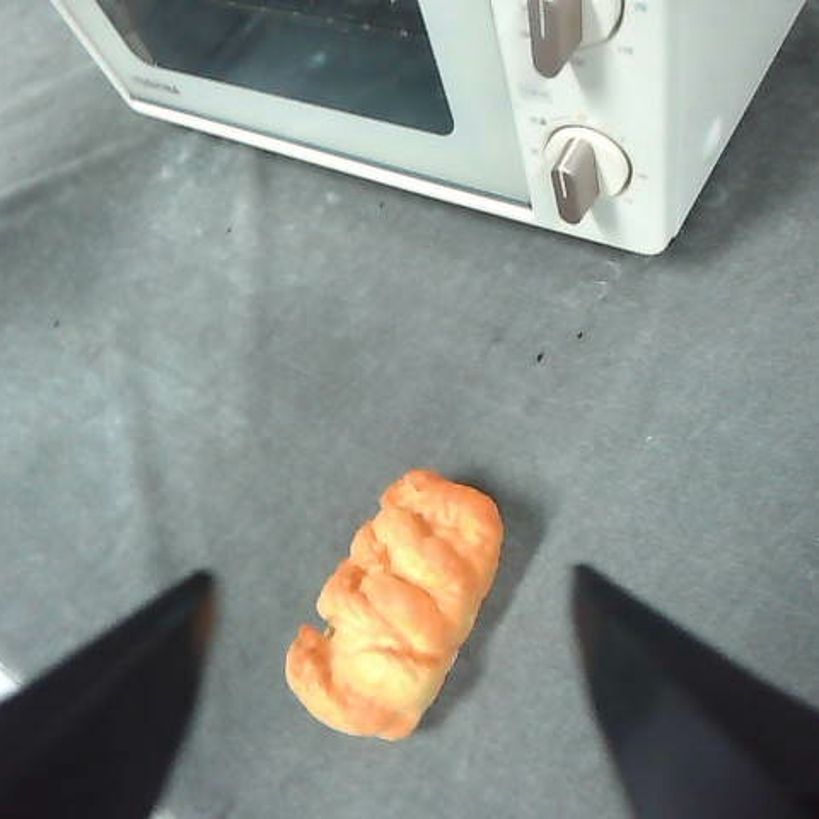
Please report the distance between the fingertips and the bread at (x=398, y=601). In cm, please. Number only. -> 17.8
